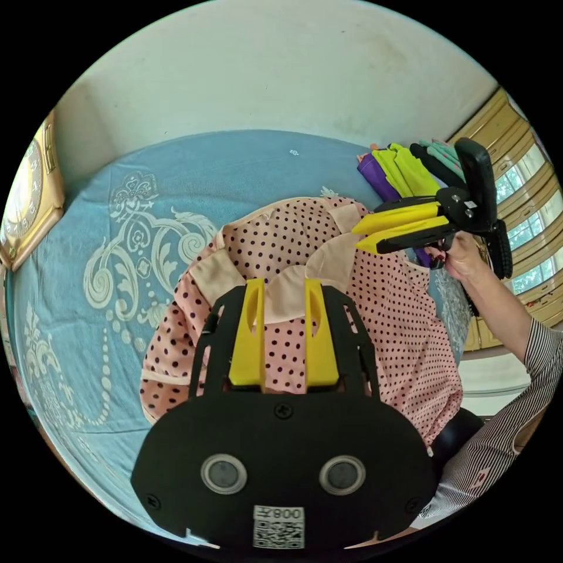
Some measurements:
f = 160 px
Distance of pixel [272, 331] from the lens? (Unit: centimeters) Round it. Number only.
21

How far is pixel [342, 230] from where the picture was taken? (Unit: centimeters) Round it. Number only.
29

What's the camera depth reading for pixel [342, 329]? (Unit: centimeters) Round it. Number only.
8

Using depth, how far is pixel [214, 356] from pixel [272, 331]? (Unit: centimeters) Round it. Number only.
14

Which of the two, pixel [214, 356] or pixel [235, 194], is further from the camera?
pixel [235, 194]

